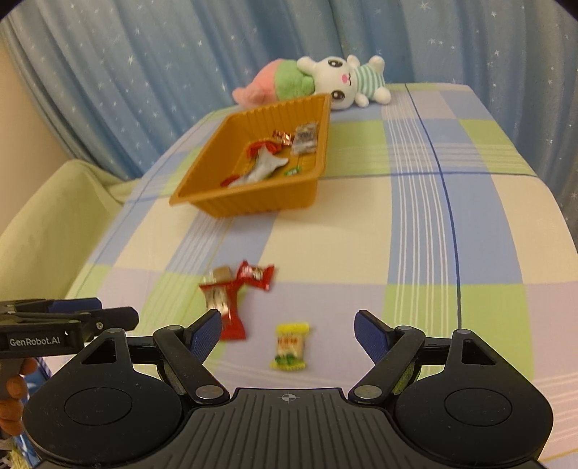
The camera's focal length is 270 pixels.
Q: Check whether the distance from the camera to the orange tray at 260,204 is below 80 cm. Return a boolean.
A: True
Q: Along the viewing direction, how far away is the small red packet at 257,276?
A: The range from the camera to the small red packet at 257,276 is 28.6 cm.
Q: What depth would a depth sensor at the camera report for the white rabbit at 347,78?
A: The white rabbit at 347,78 sits 45.9 cm from the camera.
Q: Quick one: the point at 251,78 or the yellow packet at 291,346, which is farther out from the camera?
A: Comparing how far the yellow packet at 291,346 and the point at 251,78 are from the camera, the farther is the point at 251,78.
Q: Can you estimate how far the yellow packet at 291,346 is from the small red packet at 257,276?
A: Measured point to point, the small red packet at 257,276 and the yellow packet at 291,346 are 9.0 cm apart.
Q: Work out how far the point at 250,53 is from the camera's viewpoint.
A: Judging by eye, the point at 250,53 is 65.7 cm from the camera.
